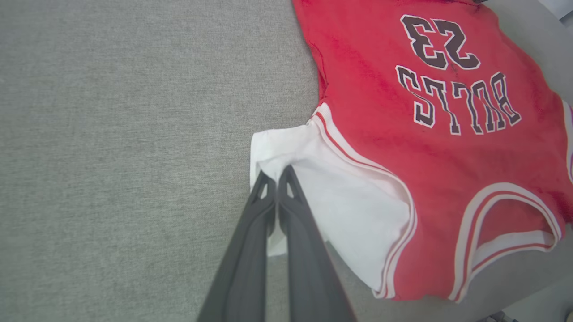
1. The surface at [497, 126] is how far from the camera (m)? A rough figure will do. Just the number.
0.22
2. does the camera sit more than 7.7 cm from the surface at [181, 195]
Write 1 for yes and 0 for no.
1
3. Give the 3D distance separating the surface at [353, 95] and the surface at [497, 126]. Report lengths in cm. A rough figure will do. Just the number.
17
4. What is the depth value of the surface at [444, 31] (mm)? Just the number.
263
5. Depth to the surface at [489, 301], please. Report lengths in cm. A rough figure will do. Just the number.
18
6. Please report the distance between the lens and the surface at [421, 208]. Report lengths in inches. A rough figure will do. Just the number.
7
